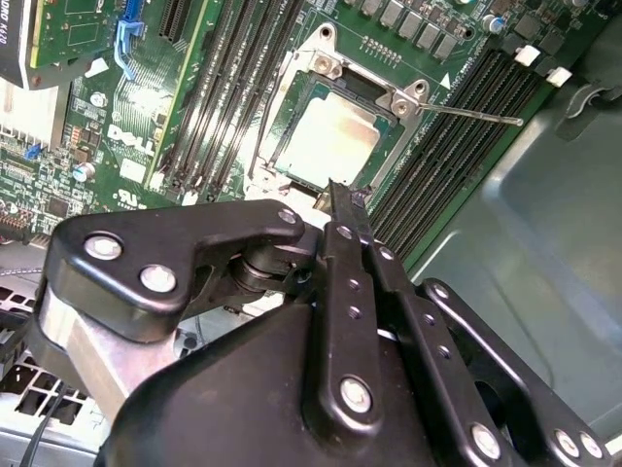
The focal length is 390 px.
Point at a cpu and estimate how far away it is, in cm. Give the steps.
Location: (330, 135)
Edges: (310, 182), (353, 104)
Span in the image = sqrt((353 - 310)^2 + (182 - 104)^2) = 89 px
Actual span: about 4.8 cm
Depth = focal length * actual span / span in the image = 390 * 4.8 / 89 = 21.0 cm
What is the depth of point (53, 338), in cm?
7.4
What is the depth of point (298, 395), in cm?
6.5
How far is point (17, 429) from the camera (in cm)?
22.3
